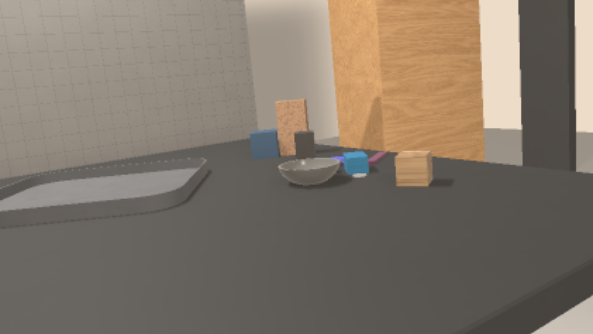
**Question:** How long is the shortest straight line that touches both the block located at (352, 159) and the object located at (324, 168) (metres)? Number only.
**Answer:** 0.017

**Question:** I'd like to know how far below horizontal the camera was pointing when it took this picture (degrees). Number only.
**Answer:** 10

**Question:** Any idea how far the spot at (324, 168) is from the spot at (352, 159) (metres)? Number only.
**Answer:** 0.079

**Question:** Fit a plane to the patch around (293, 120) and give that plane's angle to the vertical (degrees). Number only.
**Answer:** 0

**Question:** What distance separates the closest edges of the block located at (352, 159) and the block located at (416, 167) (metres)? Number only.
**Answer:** 0.079

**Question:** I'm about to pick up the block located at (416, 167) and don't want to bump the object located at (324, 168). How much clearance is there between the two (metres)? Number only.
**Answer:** 0.089

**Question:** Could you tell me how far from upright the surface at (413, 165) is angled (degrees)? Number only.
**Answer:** 0

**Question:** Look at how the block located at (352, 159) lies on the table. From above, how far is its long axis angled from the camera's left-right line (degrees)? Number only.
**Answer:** 90

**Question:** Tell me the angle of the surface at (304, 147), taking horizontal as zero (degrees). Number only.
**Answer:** 90

